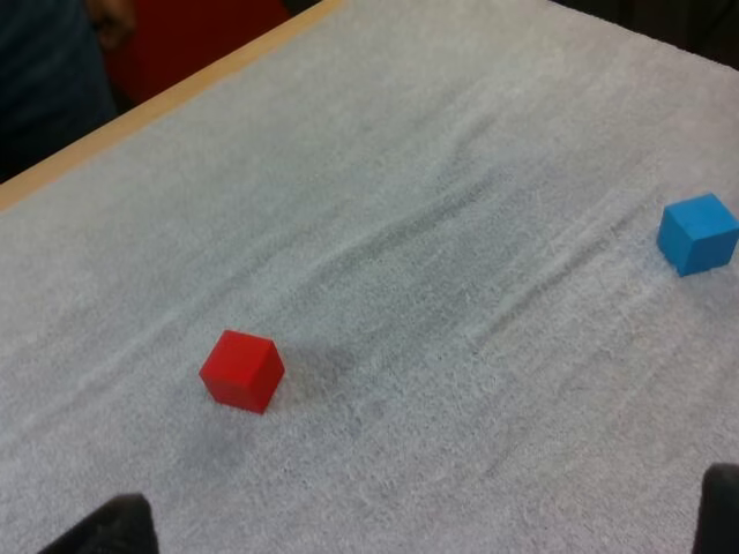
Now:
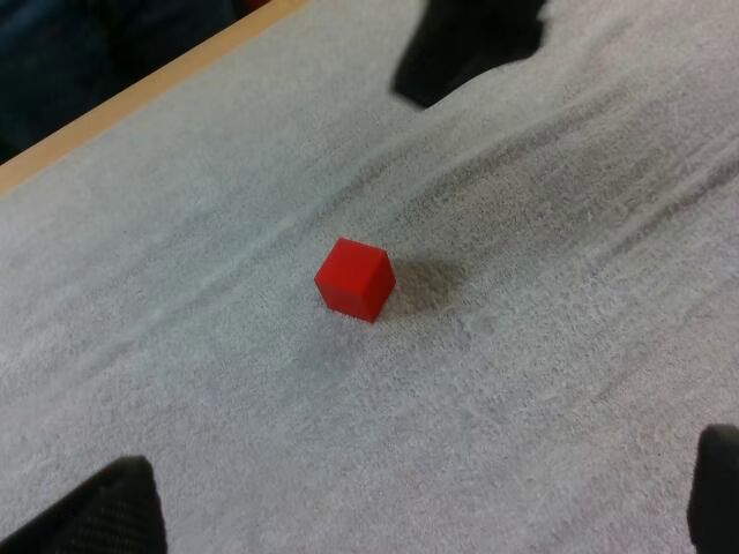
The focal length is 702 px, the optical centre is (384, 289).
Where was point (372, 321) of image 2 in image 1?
[261, 412]
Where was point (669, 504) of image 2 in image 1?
out of view
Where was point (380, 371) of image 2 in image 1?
[271, 464]
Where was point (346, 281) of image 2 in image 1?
[233, 373]
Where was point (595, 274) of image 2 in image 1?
[475, 353]
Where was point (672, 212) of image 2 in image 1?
[541, 292]
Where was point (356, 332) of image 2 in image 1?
[245, 425]
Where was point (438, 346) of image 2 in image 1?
[329, 434]
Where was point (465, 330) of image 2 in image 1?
[356, 416]
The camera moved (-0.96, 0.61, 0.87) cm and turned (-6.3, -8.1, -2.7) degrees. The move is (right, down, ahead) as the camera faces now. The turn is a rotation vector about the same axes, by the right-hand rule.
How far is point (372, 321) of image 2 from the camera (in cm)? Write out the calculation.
Same point in image 1: (261, 412)
Lens distortion: small
Without the rotation = (261, 412) rotated by (6.3, 8.1, 2.7) degrees = (359, 329)
Disparity in x = 359 - 372 = -13 px
Pixels from centre = 359 - 384 = -25 px
Depth = (focal length · move right - pixels from centre · move ahead) / disparity = (702 · (-0.96) - (-25) · 0.87) / (-13) = (-673.92 - (-21.75)) / (-13) = -652.17 / (-13) = 50.2 cm
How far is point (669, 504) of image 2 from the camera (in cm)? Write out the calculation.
Same point in image 1: out of view, so can't triangulate
Depth ≈ 40.3 cm
